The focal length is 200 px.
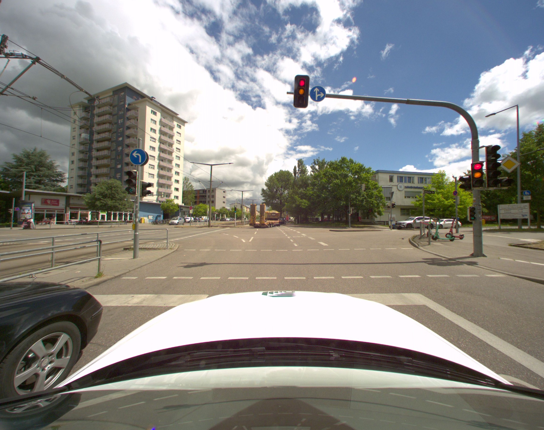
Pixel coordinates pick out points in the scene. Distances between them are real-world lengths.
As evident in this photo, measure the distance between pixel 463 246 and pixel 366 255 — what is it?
497cm

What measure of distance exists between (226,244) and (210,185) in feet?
72.5

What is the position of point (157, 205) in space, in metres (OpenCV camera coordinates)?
(-34.76, -2.40, 59.61)

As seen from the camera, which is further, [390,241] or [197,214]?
[197,214]

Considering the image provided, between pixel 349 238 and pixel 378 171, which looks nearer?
pixel 349 238

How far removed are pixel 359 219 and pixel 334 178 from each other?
12.1 m

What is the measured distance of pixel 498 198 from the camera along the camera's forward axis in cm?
4290

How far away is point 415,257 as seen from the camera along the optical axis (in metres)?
7.04

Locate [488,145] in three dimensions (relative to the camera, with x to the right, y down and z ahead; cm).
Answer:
(699, -222, 669)

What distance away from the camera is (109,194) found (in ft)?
130

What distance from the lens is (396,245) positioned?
9.99 meters

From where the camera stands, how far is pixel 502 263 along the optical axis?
5.79 metres

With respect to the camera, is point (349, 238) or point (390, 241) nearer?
point (390, 241)

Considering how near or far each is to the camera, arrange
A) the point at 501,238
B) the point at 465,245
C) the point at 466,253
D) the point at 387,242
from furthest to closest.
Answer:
1. the point at 501,238
2. the point at 387,242
3. the point at 465,245
4. the point at 466,253

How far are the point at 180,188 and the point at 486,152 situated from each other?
76.8 metres

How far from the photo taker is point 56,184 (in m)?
55.1

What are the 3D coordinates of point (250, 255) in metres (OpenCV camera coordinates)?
(-0.98, 1.58, 7.77)

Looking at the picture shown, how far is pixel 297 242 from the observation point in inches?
464

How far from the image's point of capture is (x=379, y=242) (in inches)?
439

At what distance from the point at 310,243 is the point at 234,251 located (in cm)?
434

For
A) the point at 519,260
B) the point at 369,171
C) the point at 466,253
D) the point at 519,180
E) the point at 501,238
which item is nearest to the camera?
the point at 519,260

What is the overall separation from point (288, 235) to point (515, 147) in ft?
68.8

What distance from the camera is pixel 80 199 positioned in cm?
4385
